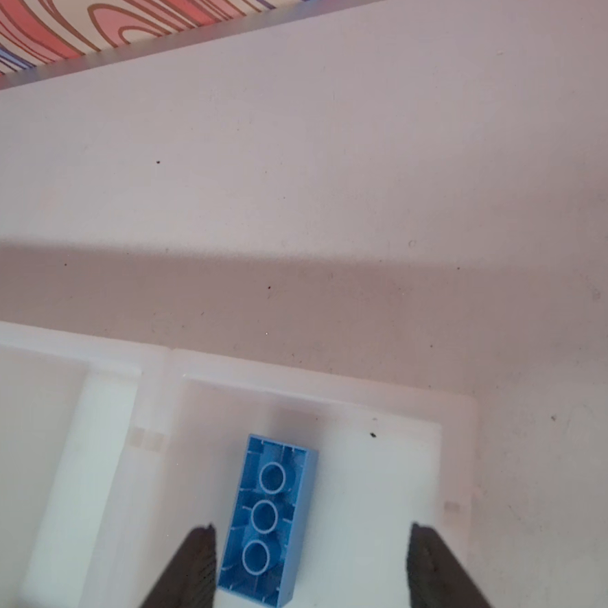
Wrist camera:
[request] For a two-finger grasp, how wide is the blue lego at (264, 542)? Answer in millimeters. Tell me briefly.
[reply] For the blue lego at (264, 542), the width is 34 millimeters.
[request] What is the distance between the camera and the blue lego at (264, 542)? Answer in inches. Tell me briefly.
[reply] The z-distance from the camera to the blue lego at (264, 542) is 8.1 inches.
